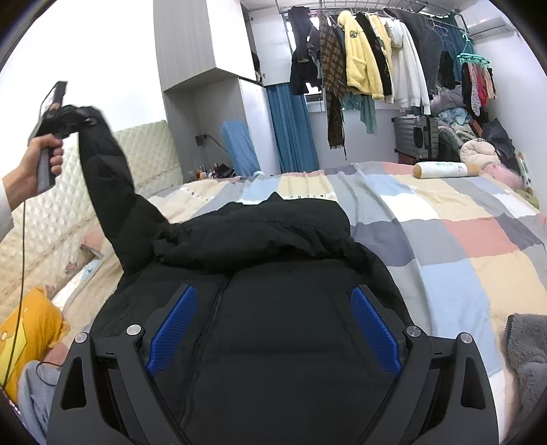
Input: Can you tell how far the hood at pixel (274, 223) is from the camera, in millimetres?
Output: 360 millimetres
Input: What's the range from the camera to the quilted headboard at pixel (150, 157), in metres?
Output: 1.008 metres
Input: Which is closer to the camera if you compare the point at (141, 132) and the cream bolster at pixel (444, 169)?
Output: The cream bolster at pixel (444, 169)
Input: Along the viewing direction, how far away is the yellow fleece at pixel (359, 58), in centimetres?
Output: 88.5 centimetres
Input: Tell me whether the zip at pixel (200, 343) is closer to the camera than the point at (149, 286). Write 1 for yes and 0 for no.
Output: 1
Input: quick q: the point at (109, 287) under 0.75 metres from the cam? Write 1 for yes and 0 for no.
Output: 1
